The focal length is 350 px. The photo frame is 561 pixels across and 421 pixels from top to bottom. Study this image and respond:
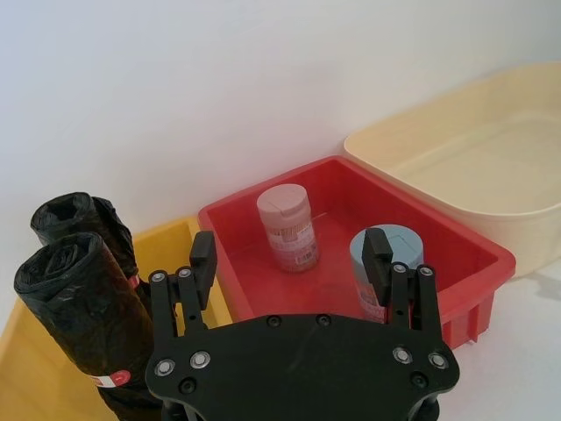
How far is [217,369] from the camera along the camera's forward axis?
101 mm

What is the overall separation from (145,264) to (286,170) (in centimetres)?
20.0

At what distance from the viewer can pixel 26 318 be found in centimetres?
31.6

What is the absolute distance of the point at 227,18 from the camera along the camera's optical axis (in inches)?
13.36

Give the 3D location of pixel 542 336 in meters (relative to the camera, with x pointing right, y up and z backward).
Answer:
(0.201, -0.095, -0.261)

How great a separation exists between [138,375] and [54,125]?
23.3 cm

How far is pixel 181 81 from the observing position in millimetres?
340

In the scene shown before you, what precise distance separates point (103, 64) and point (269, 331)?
297mm

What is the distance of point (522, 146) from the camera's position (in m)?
0.499

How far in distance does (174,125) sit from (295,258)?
0.184 metres

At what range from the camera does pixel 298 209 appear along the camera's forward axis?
0.334 metres

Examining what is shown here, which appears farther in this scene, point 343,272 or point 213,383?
point 343,272

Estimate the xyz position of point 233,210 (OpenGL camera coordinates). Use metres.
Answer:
(-0.053, 0.002, -0.403)

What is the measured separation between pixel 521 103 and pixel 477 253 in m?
0.442

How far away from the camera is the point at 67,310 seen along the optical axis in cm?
16.3

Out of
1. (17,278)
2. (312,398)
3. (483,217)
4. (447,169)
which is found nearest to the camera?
(312,398)

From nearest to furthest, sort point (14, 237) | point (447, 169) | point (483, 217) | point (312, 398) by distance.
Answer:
point (312, 398) < point (483, 217) < point (14, 237) < point (447, 169)

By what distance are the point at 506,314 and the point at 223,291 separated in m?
0.232

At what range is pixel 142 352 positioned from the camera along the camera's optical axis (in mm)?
199

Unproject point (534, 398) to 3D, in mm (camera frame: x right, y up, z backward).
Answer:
(169, -124, -227)

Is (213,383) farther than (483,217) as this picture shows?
No

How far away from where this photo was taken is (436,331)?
0.424 feet

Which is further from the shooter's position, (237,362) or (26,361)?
(26,361)
